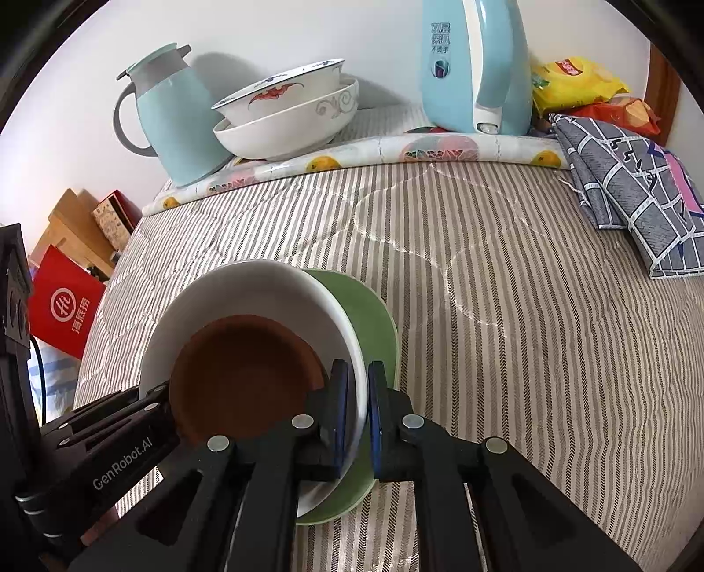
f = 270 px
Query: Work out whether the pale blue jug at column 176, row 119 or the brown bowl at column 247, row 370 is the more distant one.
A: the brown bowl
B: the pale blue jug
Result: B: the pale blue jug
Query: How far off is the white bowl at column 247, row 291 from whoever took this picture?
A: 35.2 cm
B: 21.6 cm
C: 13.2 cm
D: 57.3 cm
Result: C: 13.2 cm
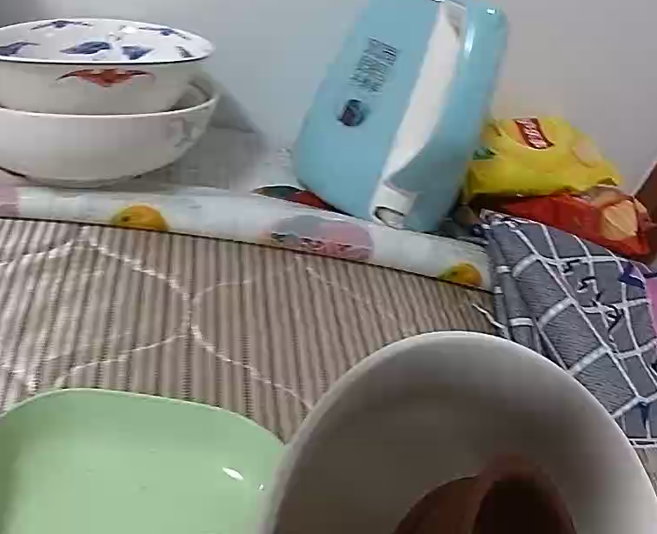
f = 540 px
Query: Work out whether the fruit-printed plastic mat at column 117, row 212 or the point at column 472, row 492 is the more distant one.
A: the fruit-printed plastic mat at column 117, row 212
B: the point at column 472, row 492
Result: A: the fruit-printed plastic mat at column 117, row 212
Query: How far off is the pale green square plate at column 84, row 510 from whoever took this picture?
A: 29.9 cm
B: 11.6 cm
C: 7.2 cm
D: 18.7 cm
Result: D: 18.7 cm
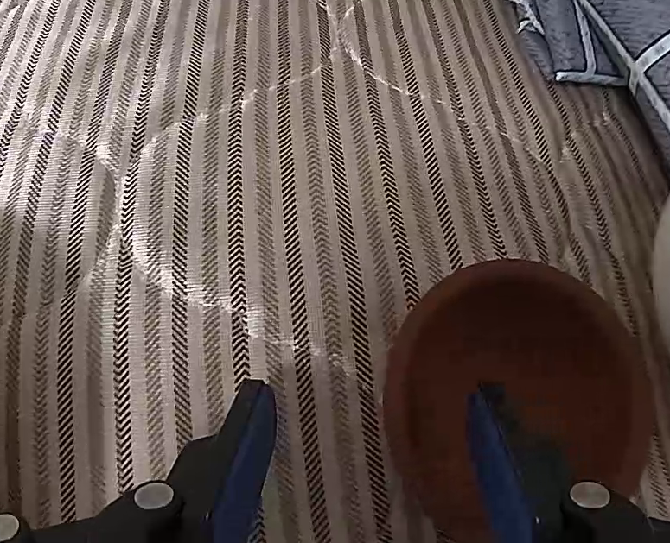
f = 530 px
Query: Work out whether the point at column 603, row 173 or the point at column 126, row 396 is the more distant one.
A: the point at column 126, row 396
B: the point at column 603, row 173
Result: B: the point at column 603, row 173
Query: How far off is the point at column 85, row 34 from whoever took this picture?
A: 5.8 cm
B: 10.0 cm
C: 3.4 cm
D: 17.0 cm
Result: D: 17.0 cm
